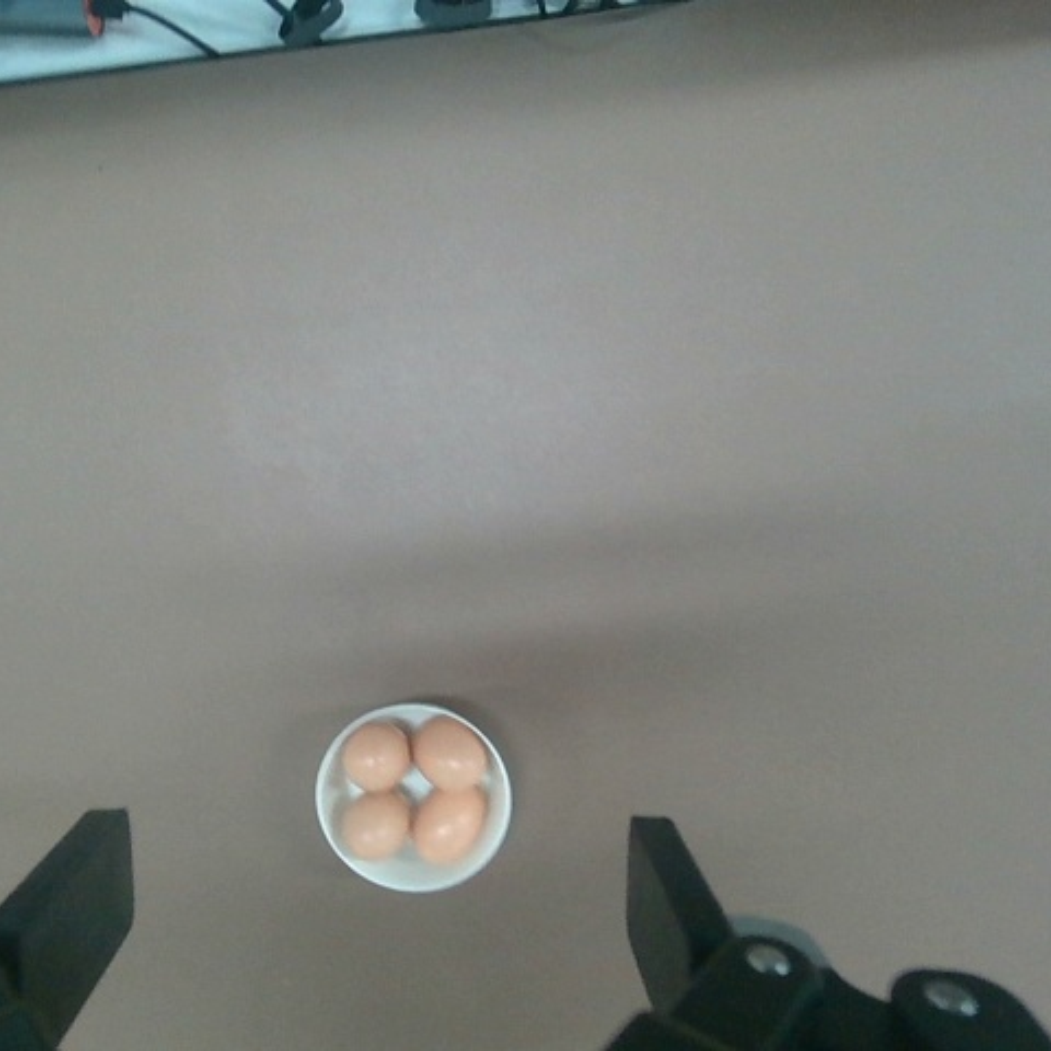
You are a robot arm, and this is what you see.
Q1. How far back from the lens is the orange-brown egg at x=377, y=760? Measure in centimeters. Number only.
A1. 51

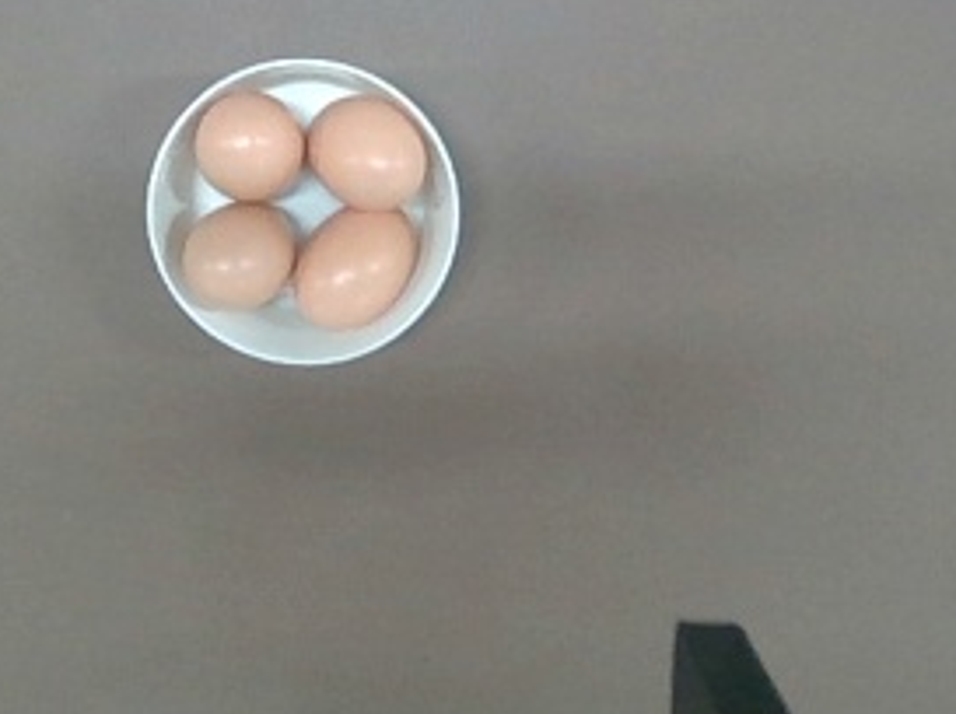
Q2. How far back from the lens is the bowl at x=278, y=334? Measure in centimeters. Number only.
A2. 53

